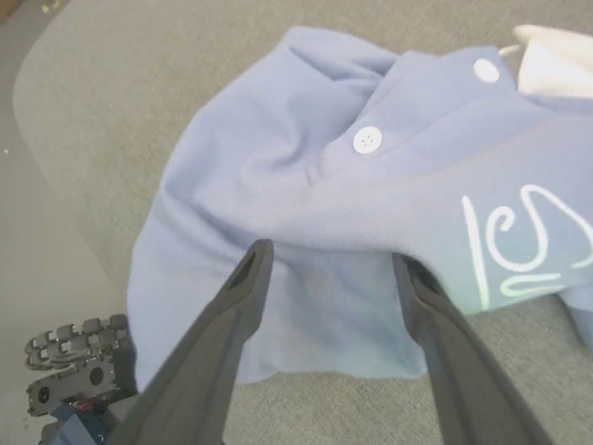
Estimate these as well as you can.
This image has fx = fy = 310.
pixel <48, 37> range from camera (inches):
13
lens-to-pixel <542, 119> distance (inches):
4
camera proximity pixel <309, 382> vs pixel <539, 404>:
pixel <539, 404>
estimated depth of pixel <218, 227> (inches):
6
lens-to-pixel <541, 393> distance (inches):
5
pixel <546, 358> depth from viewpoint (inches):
5
